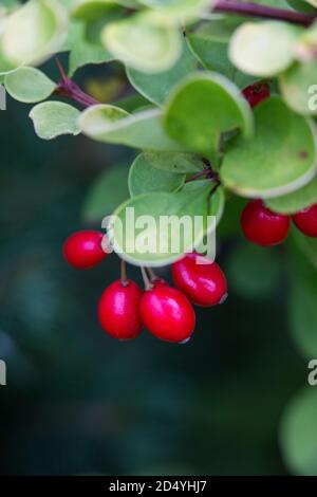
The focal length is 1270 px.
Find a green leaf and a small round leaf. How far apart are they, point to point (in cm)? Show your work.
Green leaf: pixel (127, 128), depth ≈ 17.4 cm
Small round leaf: pixel (206, 111), depth ≈ 17.6 cm
Gap across the image ≈ 1.1 cm
Depth gap = 17.6 − 17.4 = 0.2 cm
Straight-line distance = √(gap across the image² + depth gap²) = √(1.1² + 0.2²) = 1.1 cm
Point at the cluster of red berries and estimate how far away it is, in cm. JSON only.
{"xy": [156, 292], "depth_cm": 20.2}
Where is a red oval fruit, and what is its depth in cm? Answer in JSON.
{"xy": [120, 310], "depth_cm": 20.7}
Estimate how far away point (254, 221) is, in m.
0.201
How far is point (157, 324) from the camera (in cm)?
19.9
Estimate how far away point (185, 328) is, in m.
0.200
